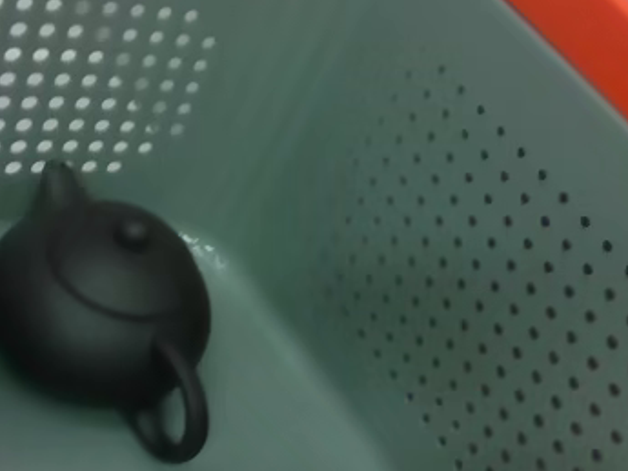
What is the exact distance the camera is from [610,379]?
343 mm

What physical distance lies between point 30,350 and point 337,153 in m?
0.139

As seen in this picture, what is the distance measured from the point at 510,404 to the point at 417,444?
0.164 ft

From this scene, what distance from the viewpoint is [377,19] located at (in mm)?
401

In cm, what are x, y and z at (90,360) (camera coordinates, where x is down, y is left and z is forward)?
(4.2, 7.6, 36.8)

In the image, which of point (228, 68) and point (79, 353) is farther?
point (228, 68)

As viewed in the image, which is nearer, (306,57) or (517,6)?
(517,6)

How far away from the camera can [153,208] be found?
468 millimetres

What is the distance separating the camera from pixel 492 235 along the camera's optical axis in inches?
14.63

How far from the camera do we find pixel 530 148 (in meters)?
0.355

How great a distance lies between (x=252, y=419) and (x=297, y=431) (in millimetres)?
19

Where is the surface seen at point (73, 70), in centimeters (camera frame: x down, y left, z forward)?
(-6.0, 8.7, 39.4)

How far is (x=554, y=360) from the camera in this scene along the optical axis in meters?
0.360

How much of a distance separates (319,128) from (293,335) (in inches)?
3.48

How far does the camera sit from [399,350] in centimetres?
41.2

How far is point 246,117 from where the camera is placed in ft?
1.457

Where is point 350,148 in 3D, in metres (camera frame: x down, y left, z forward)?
(-0.033, -0.014, 0.420)

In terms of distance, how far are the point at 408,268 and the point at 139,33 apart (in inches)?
5.09

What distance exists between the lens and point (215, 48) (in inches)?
16.48

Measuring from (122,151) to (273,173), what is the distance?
64 mm
